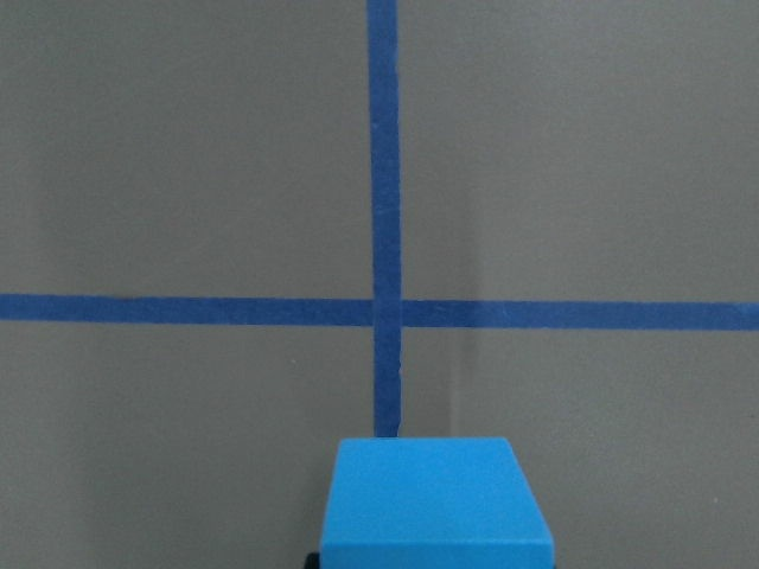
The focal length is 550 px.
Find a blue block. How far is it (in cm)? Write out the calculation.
Location: (415, 503)
Edge pixels: (329, 503), (535, 503)
Size in the image = 535 − 329 = 206 px
Actual size ≈ 4.9 cm
Depth = focal length × actual size ÷ size in the image = 550 × 4.9 ÷ 206 = 13.1 cm
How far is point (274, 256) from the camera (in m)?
0.20
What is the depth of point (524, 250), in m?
0.19
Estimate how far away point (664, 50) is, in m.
0.18
